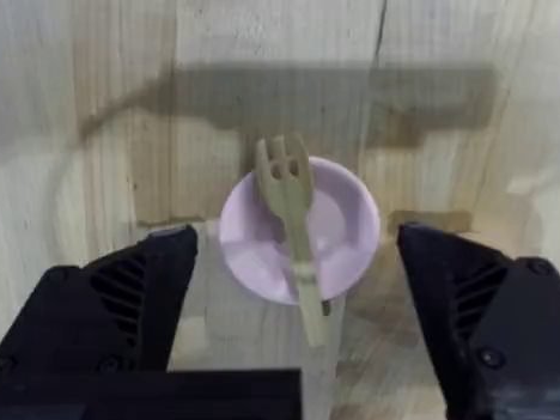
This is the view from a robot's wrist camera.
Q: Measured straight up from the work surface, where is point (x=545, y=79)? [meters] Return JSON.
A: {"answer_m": 0.000}
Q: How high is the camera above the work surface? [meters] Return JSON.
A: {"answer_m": 0.212}
